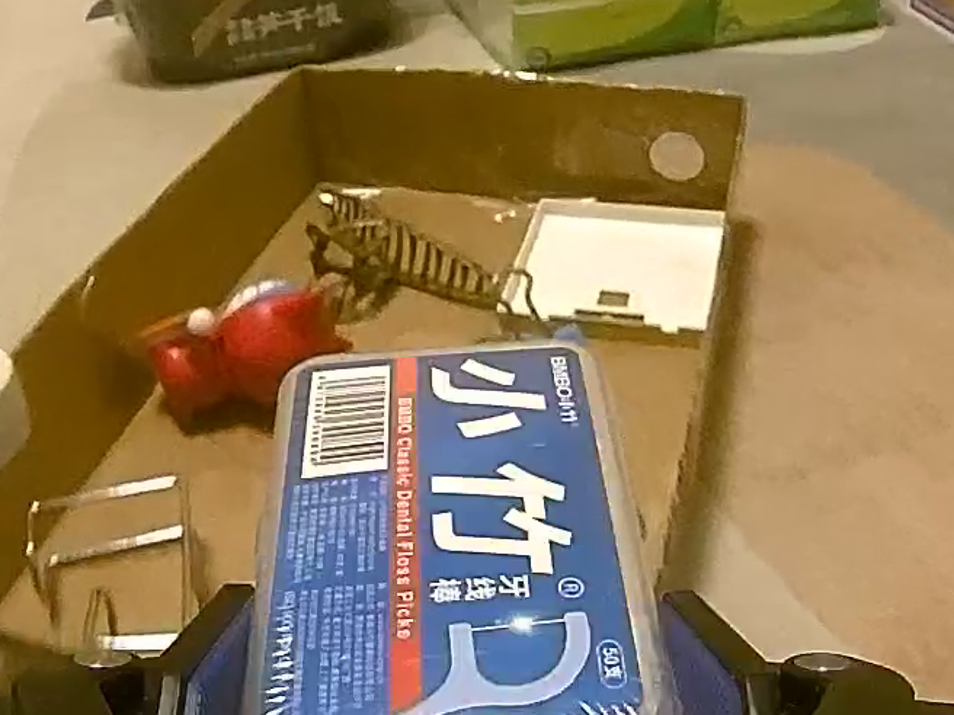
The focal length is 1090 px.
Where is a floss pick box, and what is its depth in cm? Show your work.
Position in the image: (457, 583)
Endpoints: (252, 617), (649, 592)
Span in the image = √((649 - 252)² + (617 - 592)²) = 398 px
True span ≈ 4.7 cm
Distance from the camera = focal length · true span / span in the image = 1090 · 4.7 / 398 = 12.9 cm
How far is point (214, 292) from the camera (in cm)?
44.7
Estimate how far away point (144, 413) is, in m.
0.40
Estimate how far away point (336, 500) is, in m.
0.14
